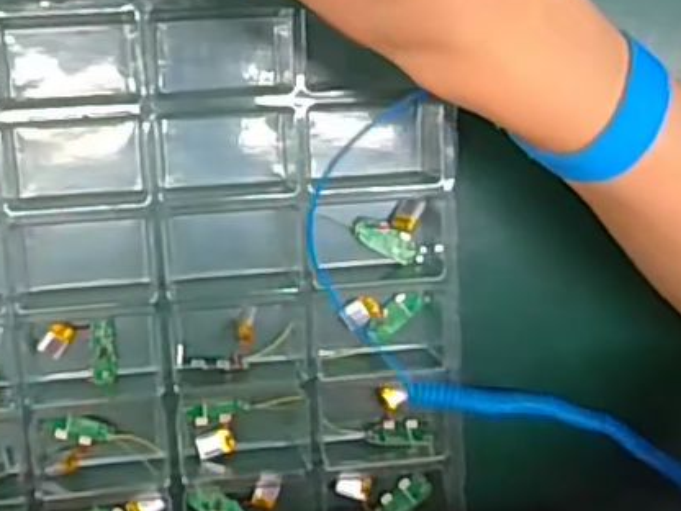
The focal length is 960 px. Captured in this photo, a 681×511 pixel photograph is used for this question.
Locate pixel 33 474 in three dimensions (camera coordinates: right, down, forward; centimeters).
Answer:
(-12.4, 8.7, 37.7)

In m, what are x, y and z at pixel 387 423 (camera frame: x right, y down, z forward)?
(0.018, 0.071, 0.413)

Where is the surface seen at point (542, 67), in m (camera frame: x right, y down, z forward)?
(0.059, -0.056, 0.291)

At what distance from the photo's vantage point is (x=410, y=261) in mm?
400

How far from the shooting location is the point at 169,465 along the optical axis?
0.38m

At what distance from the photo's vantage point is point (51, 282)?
1.232 feet

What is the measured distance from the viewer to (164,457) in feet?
1.27

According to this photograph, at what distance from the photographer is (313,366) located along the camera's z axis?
0.38 metres

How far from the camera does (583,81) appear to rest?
0.982ft

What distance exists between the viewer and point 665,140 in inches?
13.21

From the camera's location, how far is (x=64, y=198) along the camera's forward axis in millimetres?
374

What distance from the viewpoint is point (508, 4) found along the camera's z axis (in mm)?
276
